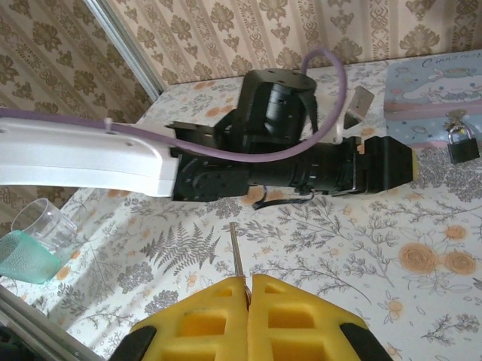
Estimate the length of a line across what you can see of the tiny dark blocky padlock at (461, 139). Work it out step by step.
Actual size ≈ 4.8 cm
Opposite edges: (458, 126), (466, 161)
Size in the image = sqrt((466 - 458)^2 + (161 - 126)^2) = 36 px
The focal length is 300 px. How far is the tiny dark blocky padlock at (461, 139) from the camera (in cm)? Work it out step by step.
Depth = focal length * actual size / size in the image = 300 * 4.8 / 36 = 40.0 cm
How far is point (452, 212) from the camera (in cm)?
36.5
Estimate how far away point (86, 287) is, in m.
0.516
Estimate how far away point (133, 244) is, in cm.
54.4
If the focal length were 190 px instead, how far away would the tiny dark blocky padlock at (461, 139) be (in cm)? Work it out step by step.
Depth = focal length * actual size / size in the image = 190 * 4.8 / 36 = 25.3 cm
